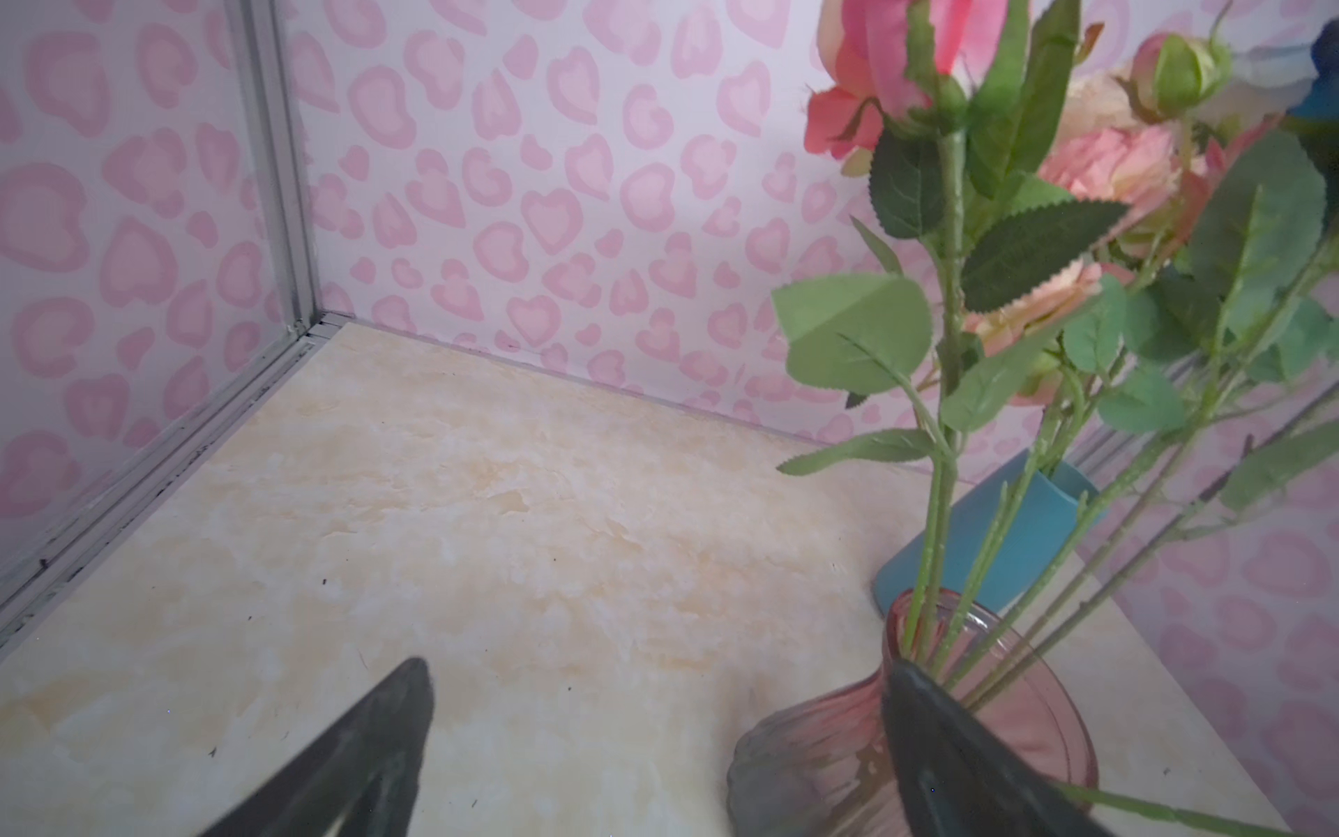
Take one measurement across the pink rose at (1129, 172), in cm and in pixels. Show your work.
Physical size ≈ 4.4 cm
Edges: (1082, 134), (1165, 201)
Size in the image = sqrt((1165 - 1082)^2 + (201 - 134)^2) = 107 px
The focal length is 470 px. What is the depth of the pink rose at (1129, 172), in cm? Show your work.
Depth = focal length * physical size / size in the image = 470 * 4.4 / 107 = 19.3 cm
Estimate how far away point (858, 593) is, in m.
0.533
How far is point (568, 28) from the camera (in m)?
0.471
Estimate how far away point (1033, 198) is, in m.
0.161
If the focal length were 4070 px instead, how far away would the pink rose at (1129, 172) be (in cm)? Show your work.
Depth = focal length * physical size / size in the image = 4070 * 4.4 / 107 = 167.4 cm
